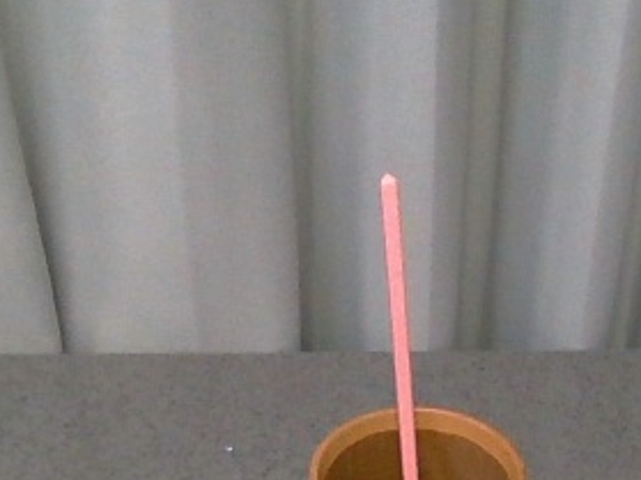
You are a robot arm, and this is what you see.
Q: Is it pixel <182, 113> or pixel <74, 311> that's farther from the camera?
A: Pixel <74, 311> is the farther one.
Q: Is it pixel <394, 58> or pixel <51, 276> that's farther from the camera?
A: Pixel <51, 276> is the farther one.
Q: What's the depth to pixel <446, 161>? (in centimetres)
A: It's 61.0 centimetres away.
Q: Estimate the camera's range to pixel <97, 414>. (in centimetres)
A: Estimated at 60.1 centimetres.
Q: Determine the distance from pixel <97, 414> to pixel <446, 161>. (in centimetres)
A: ~28.5 centimetres
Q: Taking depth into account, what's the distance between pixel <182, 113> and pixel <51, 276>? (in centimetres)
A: My estimate is 17.8 centimetres.
